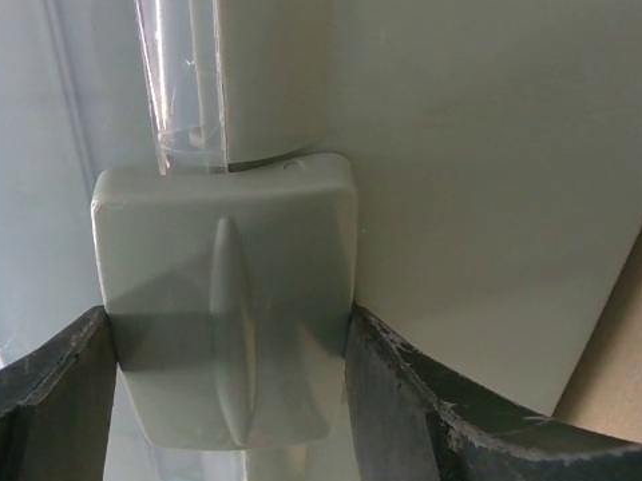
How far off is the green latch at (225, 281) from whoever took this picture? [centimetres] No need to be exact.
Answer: I'd estimate 12 cm.
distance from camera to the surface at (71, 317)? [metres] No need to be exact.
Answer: Looks like 0.15 m.
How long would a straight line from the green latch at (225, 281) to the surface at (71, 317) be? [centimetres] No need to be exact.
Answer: I get 6 cm.
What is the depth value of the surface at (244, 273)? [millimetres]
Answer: 124 mm, roughly.
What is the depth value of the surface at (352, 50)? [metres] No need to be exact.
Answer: Close to 0.12 m.
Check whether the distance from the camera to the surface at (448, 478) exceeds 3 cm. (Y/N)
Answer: Y
